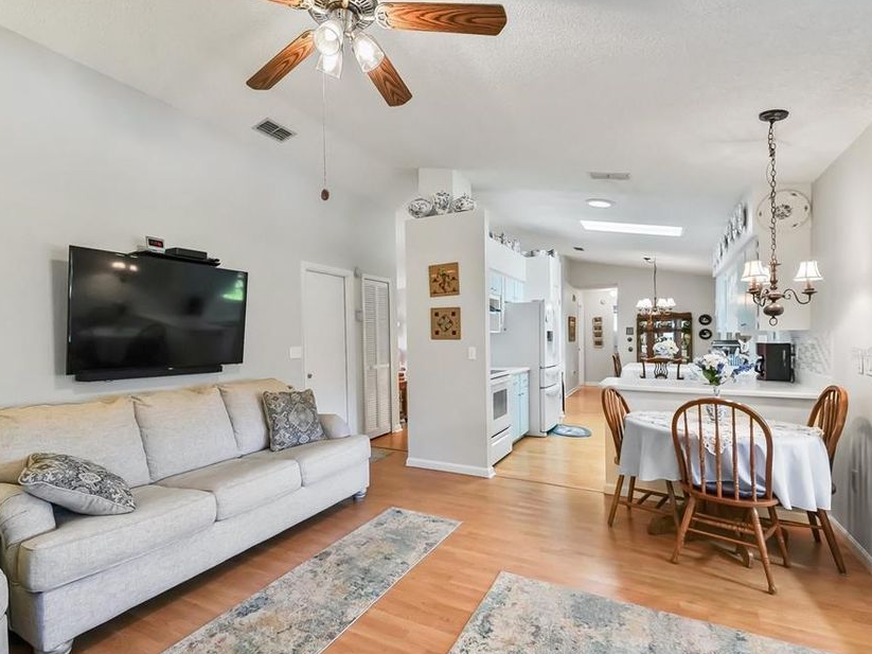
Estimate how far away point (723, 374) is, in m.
2.996
